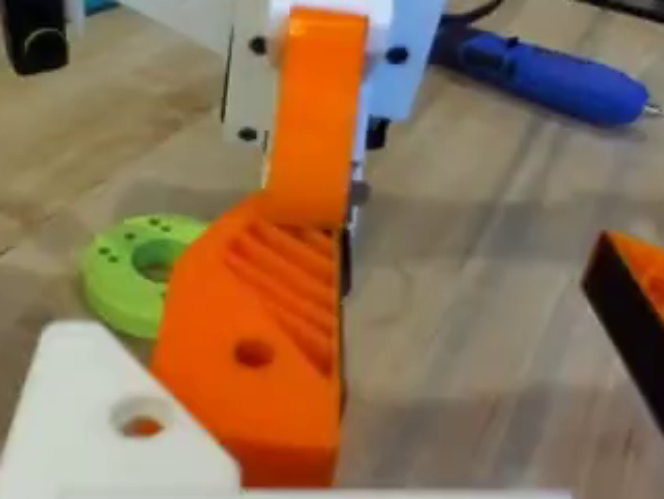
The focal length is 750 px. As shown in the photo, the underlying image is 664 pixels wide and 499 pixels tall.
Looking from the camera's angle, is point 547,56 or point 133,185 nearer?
point 133,185

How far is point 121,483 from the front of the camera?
0.092m

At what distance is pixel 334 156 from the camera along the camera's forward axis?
0.181 meters

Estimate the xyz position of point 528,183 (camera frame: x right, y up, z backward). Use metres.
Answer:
(0.141, 0.049, -0.571)

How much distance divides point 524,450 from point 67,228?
0.914 ft

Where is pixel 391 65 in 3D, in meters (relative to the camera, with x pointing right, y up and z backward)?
(0.020, 0.062, -0.258)

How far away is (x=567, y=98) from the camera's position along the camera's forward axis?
65.5cm

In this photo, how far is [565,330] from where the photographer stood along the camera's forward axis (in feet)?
1.470

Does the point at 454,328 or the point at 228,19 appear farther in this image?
the point at 454,328

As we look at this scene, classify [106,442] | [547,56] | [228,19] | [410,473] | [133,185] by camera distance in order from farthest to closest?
1. [547,56]
2. [133,185]
3. [410,473]
4. [228,19]
5. [106,442]

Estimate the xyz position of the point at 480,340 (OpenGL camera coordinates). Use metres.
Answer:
(0.080, -0.050, -0.428)

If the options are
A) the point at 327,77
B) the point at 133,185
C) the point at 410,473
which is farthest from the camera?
the point at 133,185

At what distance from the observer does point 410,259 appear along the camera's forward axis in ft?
1.558

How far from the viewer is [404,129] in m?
0.604

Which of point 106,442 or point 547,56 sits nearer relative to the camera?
point 106,442

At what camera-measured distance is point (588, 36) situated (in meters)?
0.827

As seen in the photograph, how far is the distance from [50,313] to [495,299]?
0.832 ft

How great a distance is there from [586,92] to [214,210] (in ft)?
1.125

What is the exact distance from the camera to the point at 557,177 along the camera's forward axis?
584mm

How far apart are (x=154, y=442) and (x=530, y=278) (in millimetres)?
407

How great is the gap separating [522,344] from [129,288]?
0.216m

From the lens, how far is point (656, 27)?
2.892 ft

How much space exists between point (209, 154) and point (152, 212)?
0.082 meters
